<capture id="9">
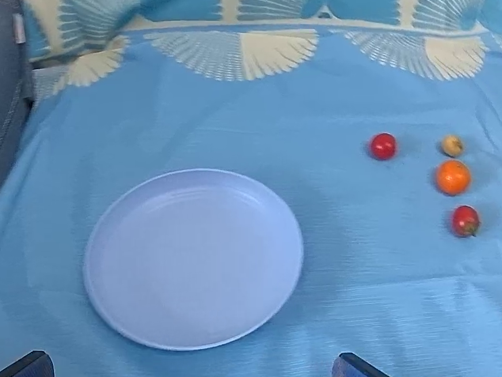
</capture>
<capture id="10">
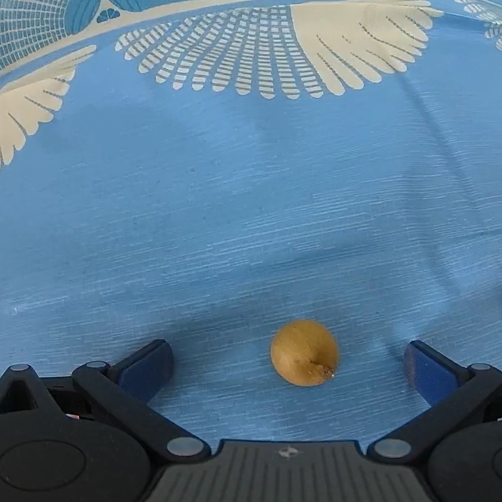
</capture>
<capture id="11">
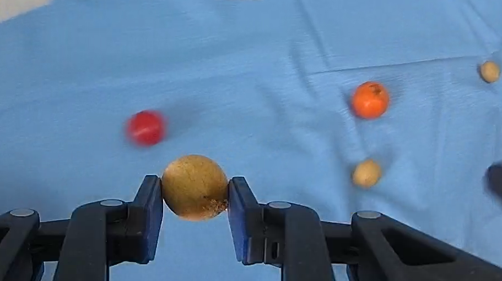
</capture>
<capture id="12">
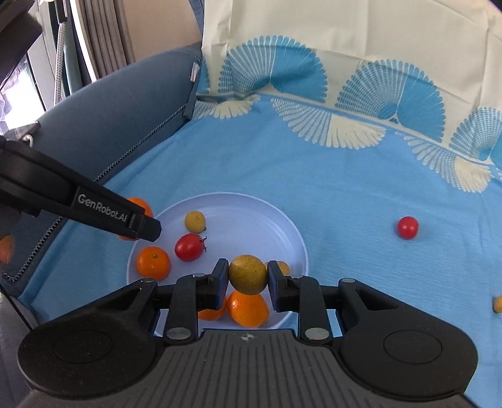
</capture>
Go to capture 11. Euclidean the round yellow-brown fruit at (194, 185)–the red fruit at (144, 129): 209 mm
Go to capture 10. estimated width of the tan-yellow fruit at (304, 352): 26 mm
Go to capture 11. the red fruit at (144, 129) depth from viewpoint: 338 mm
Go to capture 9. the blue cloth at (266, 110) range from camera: 509 mm
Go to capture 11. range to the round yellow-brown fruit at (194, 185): 134 mm
